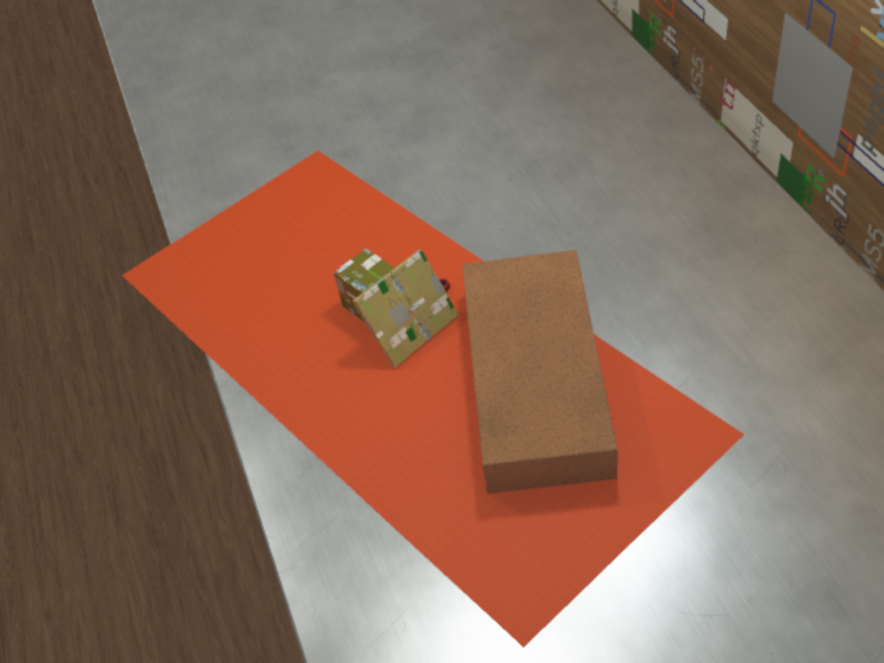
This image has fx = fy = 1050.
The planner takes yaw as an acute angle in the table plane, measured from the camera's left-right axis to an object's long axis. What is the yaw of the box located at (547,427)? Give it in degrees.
87
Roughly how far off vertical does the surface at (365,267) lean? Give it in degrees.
90
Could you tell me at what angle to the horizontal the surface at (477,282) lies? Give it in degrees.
0
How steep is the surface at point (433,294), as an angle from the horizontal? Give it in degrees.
58
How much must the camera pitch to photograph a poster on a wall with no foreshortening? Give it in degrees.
48
